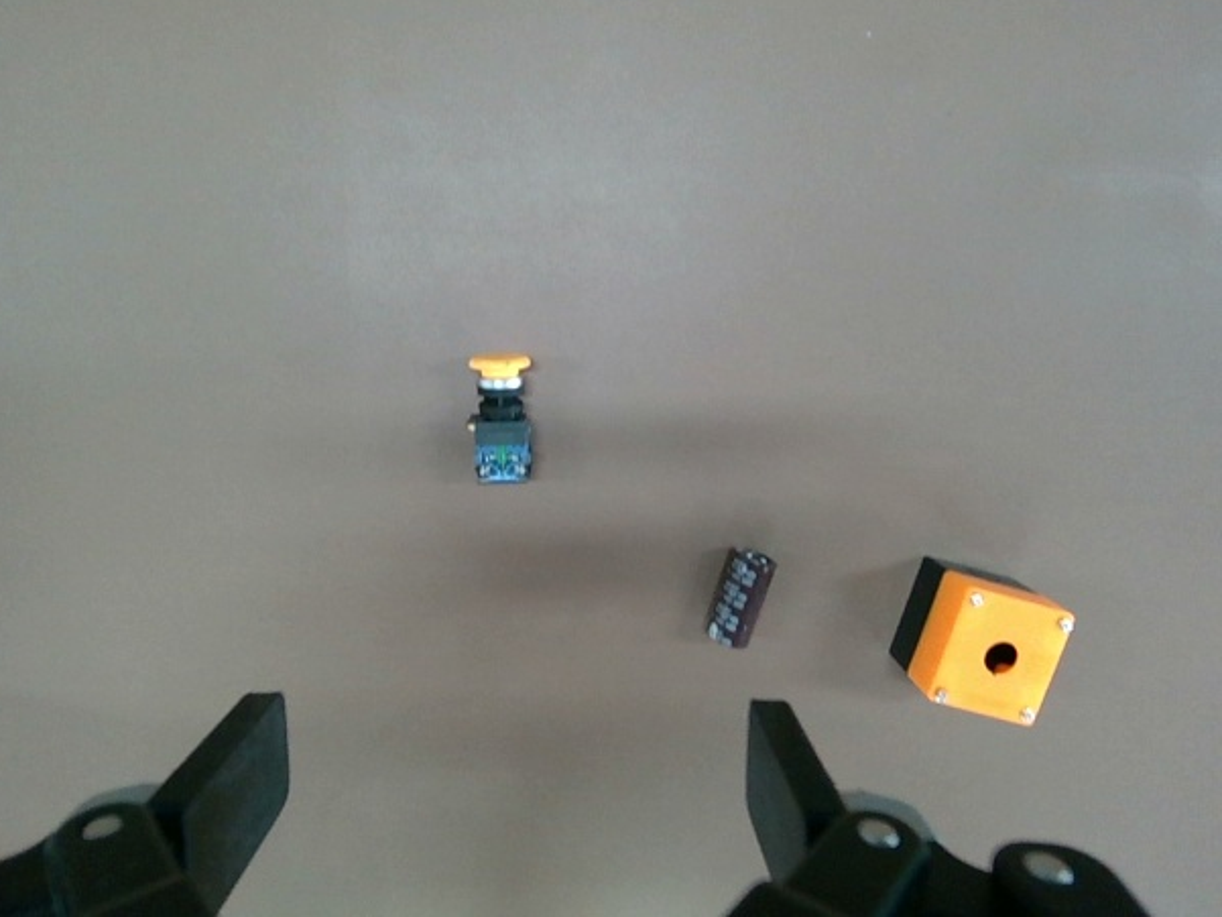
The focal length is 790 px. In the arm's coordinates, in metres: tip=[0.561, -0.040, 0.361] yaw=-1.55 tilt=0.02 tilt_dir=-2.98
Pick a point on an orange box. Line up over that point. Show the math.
Orange box: pixel (981, 641)
Going straight down, the gripper lands at: (553, 449)
Offset right in the image ≈ 0.264 m
Offset up in the image ≈ -0.114 m
Image right, in the arm's axes = (cos(yaw), sin(yaw)) = (cos(-1.55), sin(-1.55)) = (0.021, -1.000)
Image up, in the arm's axes = (-sin(yaw), cos(yaw)) = (1.000, 0.021)
Move = offset right × image right + offset up × image up = 0.264 × (0.021, -1.000) + (-0.114) × (1.000, 0.021) = (-0.108, -0.266) m
Target = tip + move = (0.561, -0.040) + (-0.108, -0.266) = (0.453, -0.306) m
Distance to move = √((-0.108)² + (-0.266)²) = 0.287 m
Lined up already (within 0.02 m)? 0.287 ≥ 0.02, so no
